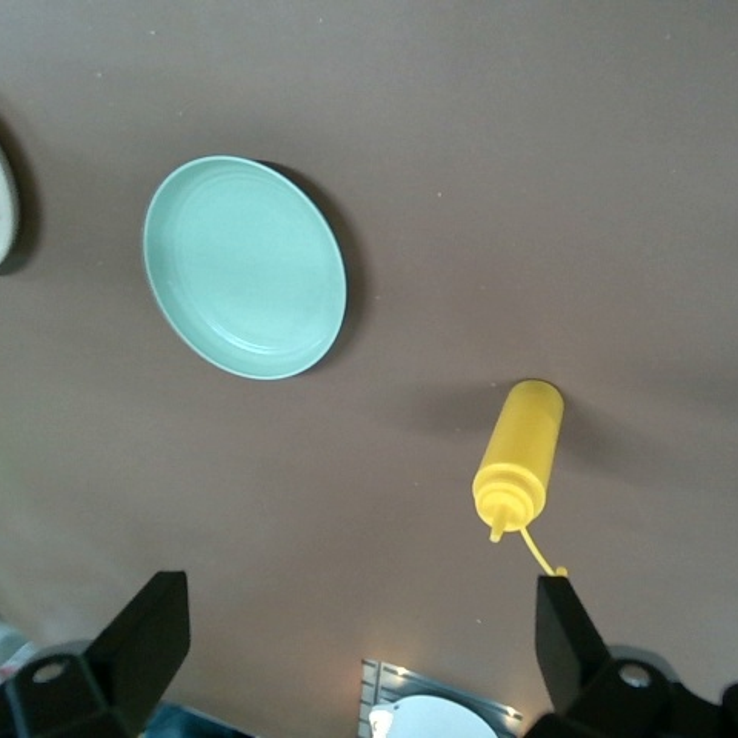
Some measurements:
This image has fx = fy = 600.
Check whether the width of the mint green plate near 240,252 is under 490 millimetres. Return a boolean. true
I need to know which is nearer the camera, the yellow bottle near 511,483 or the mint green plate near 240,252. It looks like the yellow bottle is nearer.
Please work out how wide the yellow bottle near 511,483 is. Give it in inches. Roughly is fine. That'd be about 2 inches.
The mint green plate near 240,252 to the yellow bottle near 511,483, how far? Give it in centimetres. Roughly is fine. The distance is about 32 centimetres.
